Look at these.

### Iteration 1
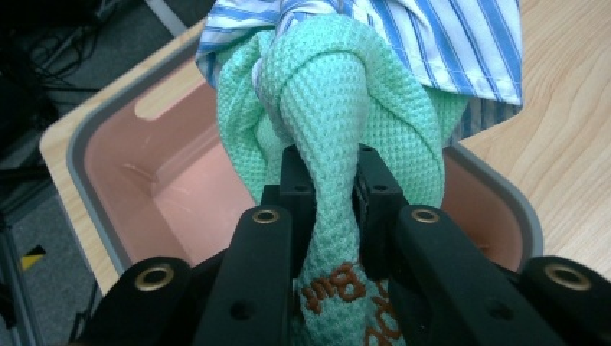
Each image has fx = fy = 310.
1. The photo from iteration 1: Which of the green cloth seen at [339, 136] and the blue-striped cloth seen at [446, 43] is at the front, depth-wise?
The green cloth.

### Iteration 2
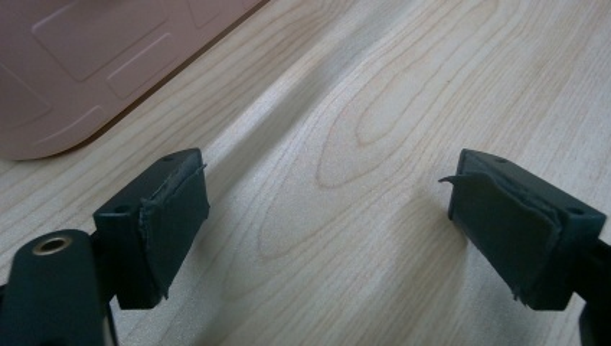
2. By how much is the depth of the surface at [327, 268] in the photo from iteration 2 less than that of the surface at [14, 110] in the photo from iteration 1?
105.8 centimetres.
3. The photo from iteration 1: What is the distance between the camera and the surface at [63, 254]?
105.7 centimetres.
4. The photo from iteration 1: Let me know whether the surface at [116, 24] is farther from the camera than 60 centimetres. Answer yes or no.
Yes.
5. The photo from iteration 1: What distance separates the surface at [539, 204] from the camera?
24.2 centimetres.
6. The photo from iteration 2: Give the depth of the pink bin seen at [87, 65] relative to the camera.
9.1 centimetres.
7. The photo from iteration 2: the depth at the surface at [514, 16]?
14.1 centimetres.
